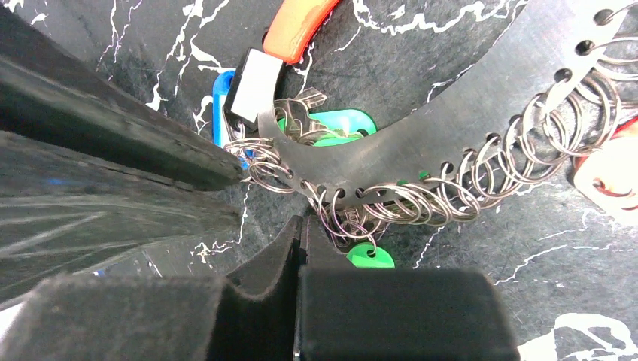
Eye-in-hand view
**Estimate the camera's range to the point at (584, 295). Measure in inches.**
4.3 inches

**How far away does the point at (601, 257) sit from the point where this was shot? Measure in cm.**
10.6 centimeters

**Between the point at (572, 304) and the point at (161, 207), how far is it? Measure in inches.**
5.3 inches

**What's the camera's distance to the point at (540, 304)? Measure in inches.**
4.6 inches

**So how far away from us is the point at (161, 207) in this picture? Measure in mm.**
79 millimeters

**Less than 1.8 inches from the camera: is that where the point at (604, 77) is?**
No

